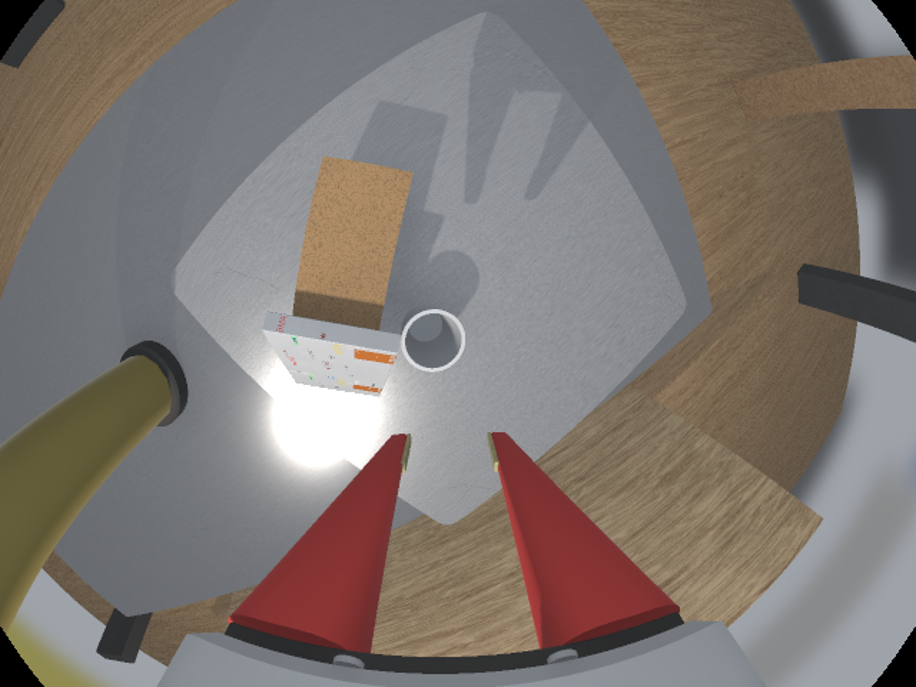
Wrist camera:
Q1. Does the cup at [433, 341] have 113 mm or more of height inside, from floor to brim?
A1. No

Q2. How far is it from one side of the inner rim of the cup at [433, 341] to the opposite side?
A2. 42 mm

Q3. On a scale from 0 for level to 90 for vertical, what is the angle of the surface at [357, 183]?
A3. 0°

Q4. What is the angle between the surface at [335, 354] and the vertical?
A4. 37°

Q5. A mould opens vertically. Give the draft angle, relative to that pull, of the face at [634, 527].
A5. 0°

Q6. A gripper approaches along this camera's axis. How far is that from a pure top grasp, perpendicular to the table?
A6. 21°

